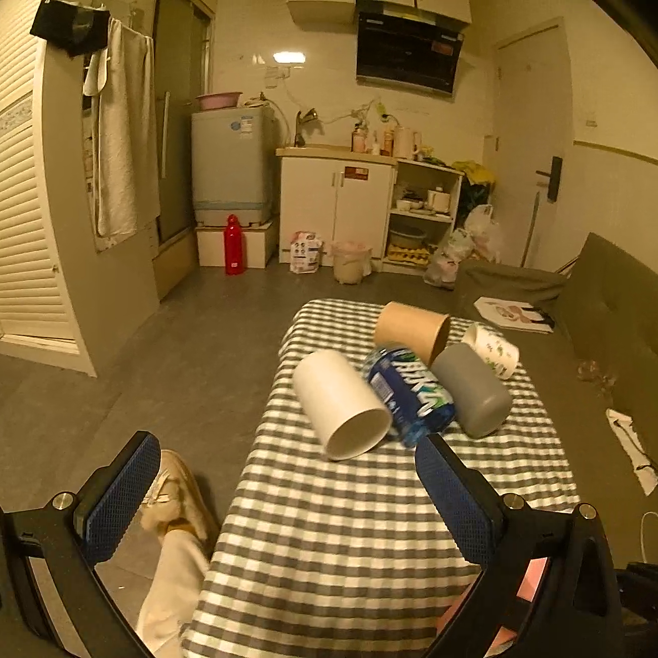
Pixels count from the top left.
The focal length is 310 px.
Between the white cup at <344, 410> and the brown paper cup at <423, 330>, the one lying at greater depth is the brown paper cup.
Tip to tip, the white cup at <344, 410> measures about 5 inches.
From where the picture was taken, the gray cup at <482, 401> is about 11 inches away.
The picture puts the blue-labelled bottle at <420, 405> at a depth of 11 inches.
